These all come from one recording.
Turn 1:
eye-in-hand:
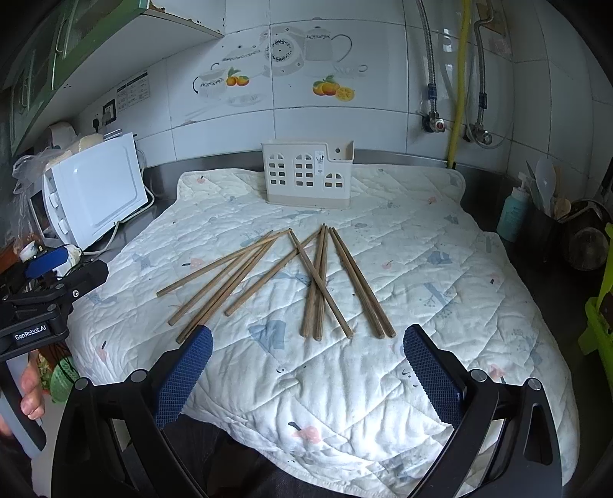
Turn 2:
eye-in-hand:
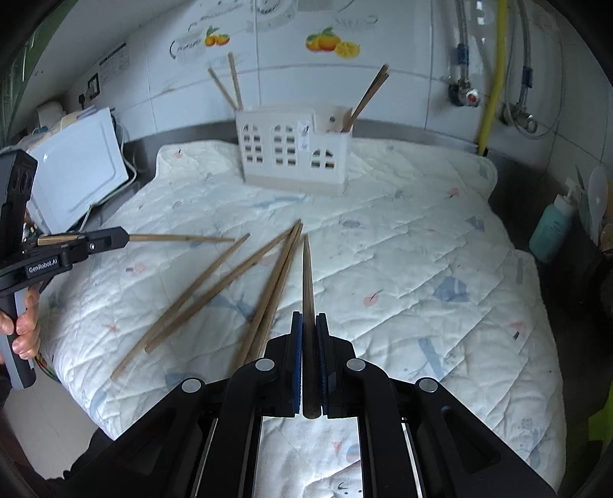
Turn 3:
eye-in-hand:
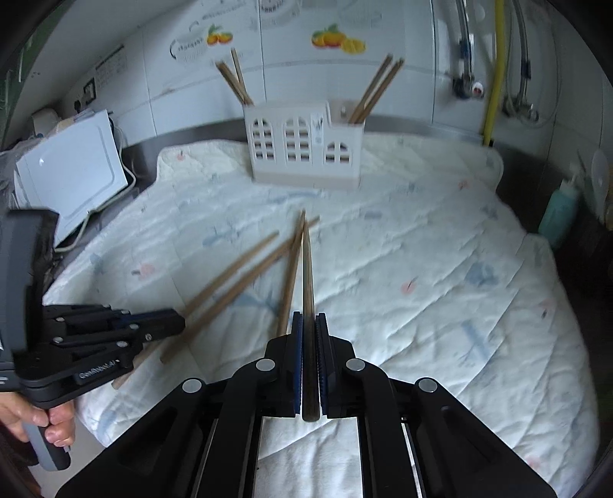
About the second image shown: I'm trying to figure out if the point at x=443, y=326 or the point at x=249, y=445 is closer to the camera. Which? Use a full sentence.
When the point at x=443, y=326 and the point at x=249, y=445 are compared by distance to the camera, the closer is the point at x=249, y=445.
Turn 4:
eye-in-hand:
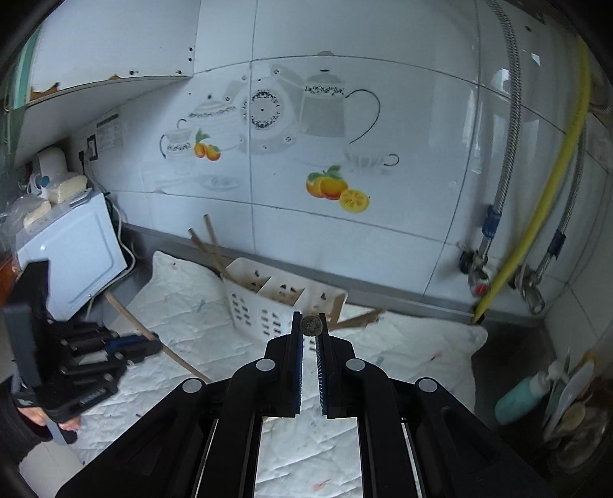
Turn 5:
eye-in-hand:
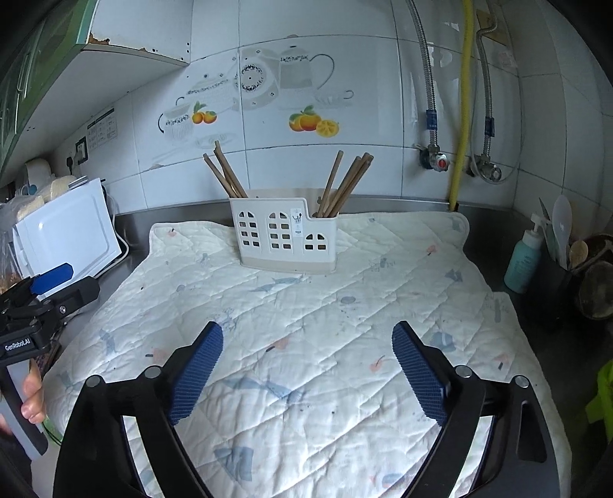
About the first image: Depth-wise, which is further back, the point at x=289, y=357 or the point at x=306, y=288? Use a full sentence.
Between the point at x=289, y=357 and the point at x=306, y=288, the more distant from the lens is the point at x=306, y=288.
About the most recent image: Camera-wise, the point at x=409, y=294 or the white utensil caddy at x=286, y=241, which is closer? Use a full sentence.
Comparing the point at x=409, y=294 with the white utensil caddy at x=286, y=241, the nearer to the camera is the point at x=409, y=294.
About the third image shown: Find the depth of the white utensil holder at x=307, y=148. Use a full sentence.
In camera coordinates, the white utensil holder at x=307, y=148 has a depth of 33.2 centimeters.
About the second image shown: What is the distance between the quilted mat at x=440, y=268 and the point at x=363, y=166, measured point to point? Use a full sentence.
A string stretched from the quilted mat at x=440, y=268 to the point at x=363, y=166 would measure 25.5 centimeters.
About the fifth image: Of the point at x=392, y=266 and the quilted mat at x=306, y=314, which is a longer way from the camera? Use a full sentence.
Between the point at x=392, y=266 and the quilted mat at x=306, y=314, the greater distance from the camera belongs to the point at x=392, y=266.
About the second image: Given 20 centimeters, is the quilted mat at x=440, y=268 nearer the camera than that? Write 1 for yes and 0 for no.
0
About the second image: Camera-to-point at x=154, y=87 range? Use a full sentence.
The point at x=154, y=87 lies at roughly 39.0 centimeters from the camera.
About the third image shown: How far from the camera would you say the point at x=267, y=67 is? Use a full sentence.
The camera is separated from the point at x=267, y=67 by 34.3 centimeters.
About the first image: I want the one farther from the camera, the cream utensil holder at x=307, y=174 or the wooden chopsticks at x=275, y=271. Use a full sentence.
Between the cream utensil holder at x=307, y=174 and the wooden chopsticks at x=275, y=271, the one lying at greater depth is the cream utensil holder.
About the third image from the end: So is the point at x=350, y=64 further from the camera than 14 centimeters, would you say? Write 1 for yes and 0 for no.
1
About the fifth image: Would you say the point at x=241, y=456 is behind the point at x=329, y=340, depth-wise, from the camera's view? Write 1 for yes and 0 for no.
0
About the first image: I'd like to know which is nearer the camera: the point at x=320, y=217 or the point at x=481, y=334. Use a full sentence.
Of the point at x=320, y=217 and the point at x=481, y=334, the shallower in depth is the point at x=481, y=334.
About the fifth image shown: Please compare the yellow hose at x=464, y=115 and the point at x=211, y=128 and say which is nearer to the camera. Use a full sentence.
Depth-wise, of the yellow hose at x=464, y=115 and the point at x=211, y=128, the nearer is the yellow hose at x=464, y=115.
